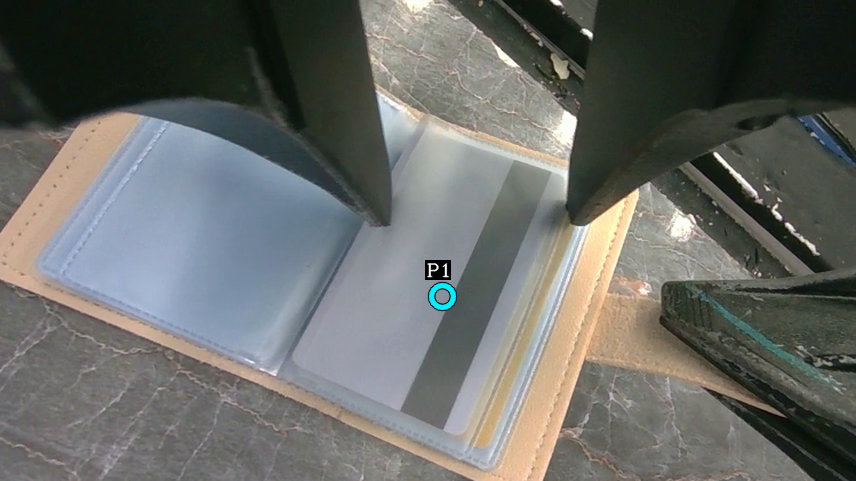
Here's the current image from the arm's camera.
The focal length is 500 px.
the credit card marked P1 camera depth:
5.7 inches.
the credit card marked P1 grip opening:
2.2 inches.
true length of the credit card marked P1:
3.4 inches.
